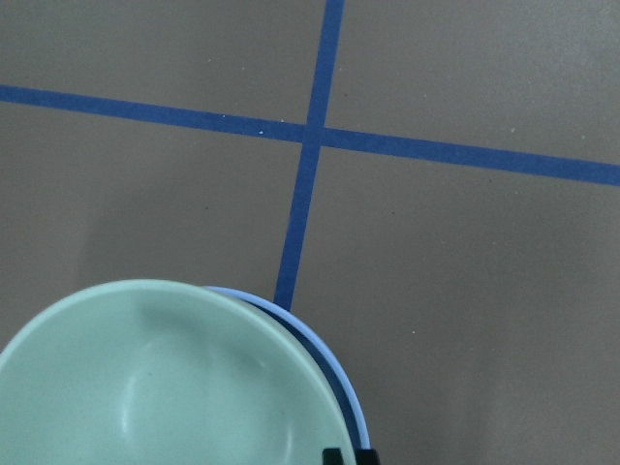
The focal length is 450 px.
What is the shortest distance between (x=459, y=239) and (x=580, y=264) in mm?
56

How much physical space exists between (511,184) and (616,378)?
10.2 centimetres

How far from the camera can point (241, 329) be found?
0.185 metres

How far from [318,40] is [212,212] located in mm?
109

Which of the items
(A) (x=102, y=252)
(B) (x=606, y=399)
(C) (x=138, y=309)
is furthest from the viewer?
(A) (x=102, y=252)

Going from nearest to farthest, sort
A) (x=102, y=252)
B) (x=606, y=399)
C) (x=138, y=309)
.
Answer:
(x=138, y=309), (x=606, y=399), (x=102, y=252)

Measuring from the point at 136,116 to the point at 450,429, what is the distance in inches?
9.34

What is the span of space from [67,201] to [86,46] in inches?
3.67

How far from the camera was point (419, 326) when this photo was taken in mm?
223

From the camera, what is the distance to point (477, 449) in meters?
0.215

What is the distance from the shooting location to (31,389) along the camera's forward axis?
17.7 centimetres

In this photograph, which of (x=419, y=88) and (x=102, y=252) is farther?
(x=102, y=252)

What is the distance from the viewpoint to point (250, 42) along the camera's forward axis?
0.810 feet

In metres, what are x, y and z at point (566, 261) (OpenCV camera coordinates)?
(0.122, 0.014, 0.212)

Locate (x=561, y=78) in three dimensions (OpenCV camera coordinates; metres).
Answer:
(0.122, -0.074, 0.217)

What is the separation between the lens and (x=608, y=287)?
209 mm

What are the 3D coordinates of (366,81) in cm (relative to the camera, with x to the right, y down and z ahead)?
(3.0, -7.8, 23.4)

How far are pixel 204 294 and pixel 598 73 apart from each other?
0.690 feet

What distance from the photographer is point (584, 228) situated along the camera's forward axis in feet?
0.695

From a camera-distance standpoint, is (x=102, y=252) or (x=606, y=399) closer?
(x=606, y=399)

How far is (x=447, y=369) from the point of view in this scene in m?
0.219

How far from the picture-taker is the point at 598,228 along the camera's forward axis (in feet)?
0.691

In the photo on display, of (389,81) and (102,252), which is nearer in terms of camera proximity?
(389,81)
